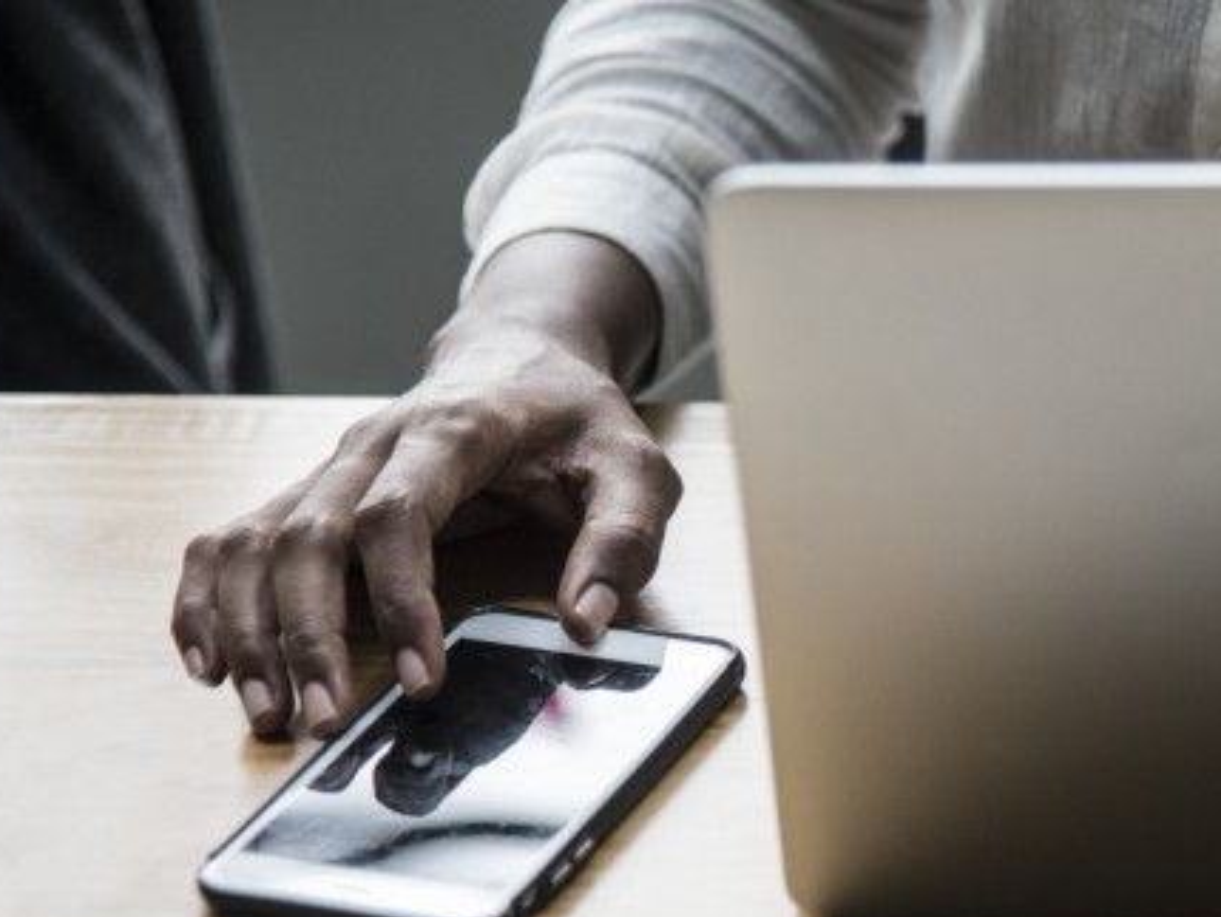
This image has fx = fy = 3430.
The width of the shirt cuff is 2.8 inches.
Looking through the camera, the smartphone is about 33.5 inches away.
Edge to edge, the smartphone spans 2.5 inches.
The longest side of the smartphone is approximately 5.6 inches.
